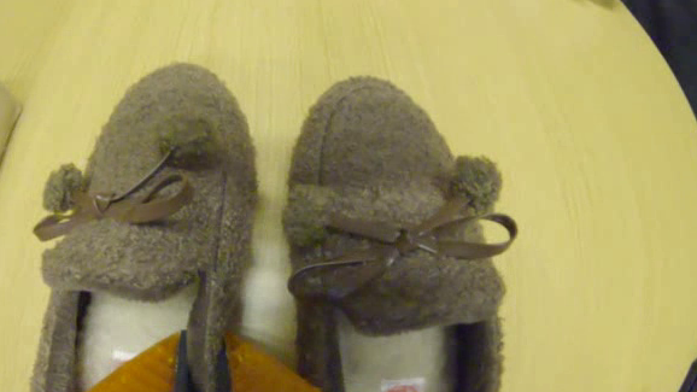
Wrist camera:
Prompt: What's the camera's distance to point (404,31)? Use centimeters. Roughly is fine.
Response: 27 centimeters

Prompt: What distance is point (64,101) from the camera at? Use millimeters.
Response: 185 millimeters

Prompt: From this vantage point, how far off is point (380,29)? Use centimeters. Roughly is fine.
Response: 26 centimeters

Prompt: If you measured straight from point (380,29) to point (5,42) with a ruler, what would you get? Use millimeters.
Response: 303 millimeters

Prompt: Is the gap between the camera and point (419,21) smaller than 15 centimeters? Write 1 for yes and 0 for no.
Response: 0

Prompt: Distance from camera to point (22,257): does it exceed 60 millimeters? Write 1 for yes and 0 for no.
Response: 1

